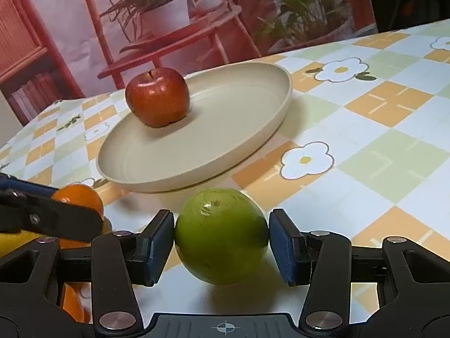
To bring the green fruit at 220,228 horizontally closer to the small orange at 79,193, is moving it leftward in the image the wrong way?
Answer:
No
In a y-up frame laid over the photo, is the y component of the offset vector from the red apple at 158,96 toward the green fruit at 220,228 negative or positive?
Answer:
Negative
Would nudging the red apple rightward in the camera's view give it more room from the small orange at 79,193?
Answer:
Yes
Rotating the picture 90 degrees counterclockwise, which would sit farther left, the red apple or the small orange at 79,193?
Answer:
The red apple
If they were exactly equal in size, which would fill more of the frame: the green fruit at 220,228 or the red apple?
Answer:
The green fruit
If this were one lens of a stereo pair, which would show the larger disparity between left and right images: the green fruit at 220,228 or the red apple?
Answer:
The green fruit
